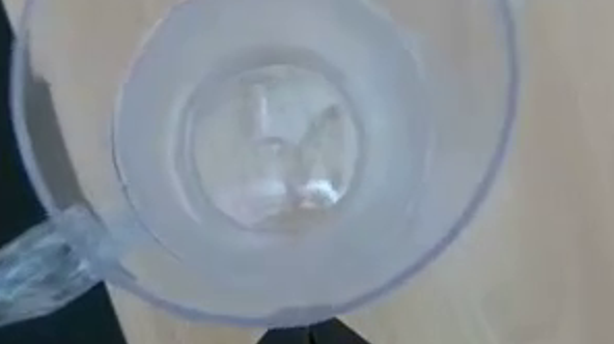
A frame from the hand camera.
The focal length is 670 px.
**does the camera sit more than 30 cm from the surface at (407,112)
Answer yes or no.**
No

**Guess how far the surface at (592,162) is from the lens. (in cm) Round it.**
Approx. 19 cm

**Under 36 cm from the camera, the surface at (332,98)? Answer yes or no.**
Yes

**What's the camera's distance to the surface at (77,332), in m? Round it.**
Approx. 0.22 m

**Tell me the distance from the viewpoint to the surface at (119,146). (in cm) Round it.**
Approx. 17 cm

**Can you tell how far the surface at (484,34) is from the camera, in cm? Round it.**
Approx. 19 cm

